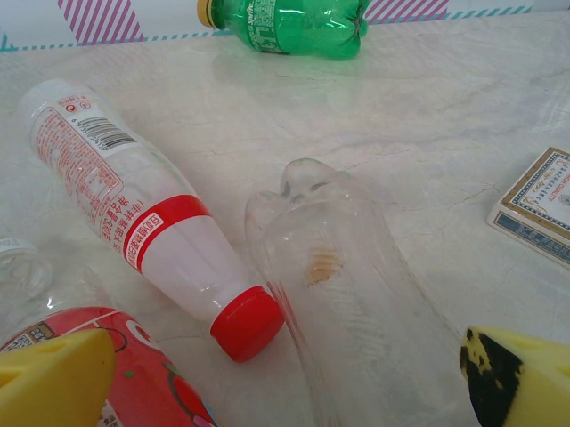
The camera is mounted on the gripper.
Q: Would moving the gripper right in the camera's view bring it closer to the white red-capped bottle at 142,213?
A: no
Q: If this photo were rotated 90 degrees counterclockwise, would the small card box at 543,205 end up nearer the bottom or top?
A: top
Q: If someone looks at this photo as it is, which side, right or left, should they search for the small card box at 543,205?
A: right
